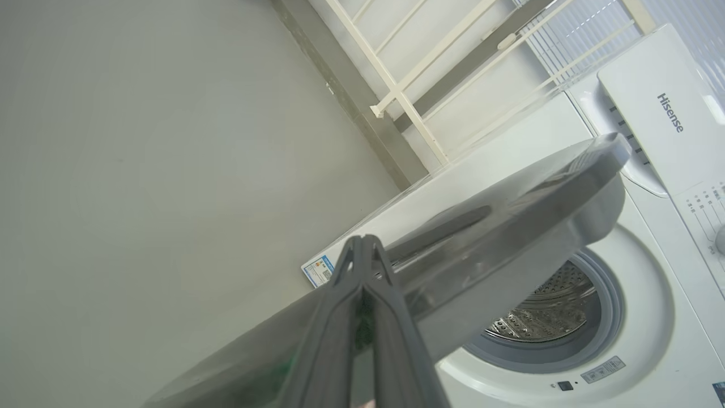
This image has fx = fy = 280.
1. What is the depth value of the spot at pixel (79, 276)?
Roughly 46.3 cm from the viewpoint.
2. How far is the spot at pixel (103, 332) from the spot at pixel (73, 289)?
Somewhere around 9.1 cm.
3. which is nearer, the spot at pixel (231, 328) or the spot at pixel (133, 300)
The spot at pixel (133, 300) is the nearer one.
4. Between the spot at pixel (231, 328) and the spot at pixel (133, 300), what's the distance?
Somewhere around 20.4 cm.
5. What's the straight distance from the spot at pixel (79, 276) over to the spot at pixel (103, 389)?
Best guess: 19.5 cm.
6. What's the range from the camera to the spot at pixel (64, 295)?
The camera is 43.7 cm from the spot at pixel (64, 295).
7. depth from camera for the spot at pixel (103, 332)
45.7 cm.
